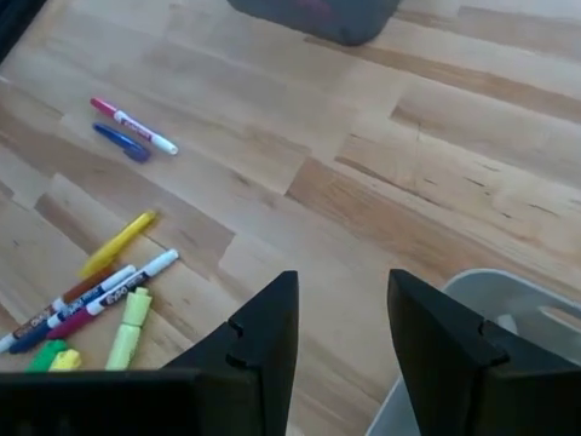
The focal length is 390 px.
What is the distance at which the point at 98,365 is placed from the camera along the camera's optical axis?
32.6cm

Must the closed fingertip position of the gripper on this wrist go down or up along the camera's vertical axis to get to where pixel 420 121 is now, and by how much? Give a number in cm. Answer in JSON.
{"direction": "up", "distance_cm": 9.1}

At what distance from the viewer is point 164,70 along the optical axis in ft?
1.337

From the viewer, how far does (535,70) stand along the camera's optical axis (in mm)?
268

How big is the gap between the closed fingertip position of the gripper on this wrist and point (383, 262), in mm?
165

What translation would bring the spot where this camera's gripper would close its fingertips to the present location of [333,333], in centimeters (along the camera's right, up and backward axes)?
(1.3, -6.0, -15.6)

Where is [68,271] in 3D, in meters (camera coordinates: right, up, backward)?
(-0.205, -0.050, -0.369)

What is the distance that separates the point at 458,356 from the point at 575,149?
0.248 metres

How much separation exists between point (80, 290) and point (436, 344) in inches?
13.84

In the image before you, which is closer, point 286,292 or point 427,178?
point 286,292

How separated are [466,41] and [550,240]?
0.538ft

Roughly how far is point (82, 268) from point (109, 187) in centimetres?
8.0

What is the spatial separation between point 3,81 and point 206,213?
1.261 ft

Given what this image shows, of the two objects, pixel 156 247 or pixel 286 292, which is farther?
pixel 156 247

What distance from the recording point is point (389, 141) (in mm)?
292

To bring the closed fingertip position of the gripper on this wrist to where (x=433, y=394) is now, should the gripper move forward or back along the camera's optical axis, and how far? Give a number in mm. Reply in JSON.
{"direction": "back", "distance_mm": 34}

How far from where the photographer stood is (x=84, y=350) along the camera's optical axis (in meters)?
0.335

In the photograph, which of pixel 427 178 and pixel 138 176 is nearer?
pixel 427 178

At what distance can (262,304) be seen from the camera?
0.082m

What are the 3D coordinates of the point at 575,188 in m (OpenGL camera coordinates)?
(0.180, 0.019, -0.236)

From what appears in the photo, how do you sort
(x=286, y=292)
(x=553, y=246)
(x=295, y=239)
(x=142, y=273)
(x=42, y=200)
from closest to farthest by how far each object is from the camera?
(x=286, y=292) < (x=553, y=246) < (x=295, y=239) < (x=142, y=273) < (x=42, y=200)

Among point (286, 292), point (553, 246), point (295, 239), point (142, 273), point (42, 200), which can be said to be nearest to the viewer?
point (286, 292)

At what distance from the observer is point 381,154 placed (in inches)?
11.46

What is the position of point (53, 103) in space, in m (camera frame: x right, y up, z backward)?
(-0.271, 0.131, -0.459)

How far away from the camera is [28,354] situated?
355mm

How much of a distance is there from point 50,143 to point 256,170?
0.858 ft

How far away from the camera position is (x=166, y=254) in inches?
12.87
